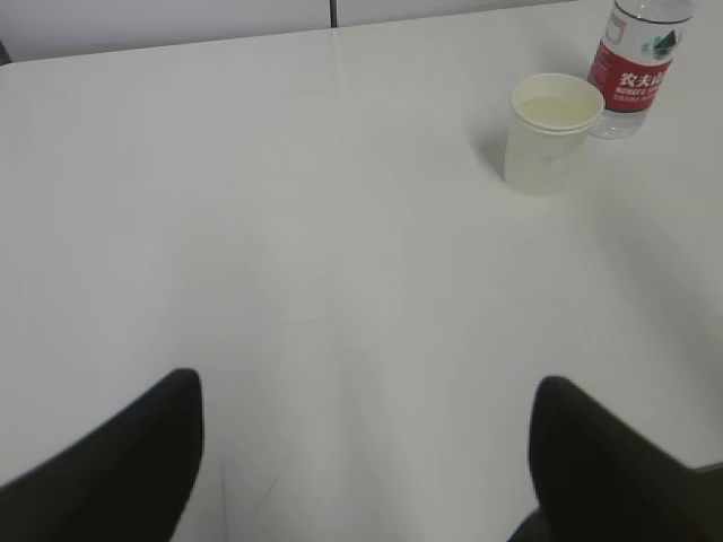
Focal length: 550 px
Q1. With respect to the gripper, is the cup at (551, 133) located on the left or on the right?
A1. That's right.

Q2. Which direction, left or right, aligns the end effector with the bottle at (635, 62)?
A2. Should be right.

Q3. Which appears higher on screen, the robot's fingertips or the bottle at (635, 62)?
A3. In the photo, the bottle at (635, 62) appears higher than the robot's fingertips.

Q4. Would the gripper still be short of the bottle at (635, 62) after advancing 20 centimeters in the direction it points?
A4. yes

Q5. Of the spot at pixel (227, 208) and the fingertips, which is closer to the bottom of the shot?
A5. The fingertips are closer to the bottom edge than the spot at pixel (227, 208).

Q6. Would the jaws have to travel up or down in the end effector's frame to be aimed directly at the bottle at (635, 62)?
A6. You'd move up.

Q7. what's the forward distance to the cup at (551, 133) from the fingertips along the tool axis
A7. Something like 316 millimeters.

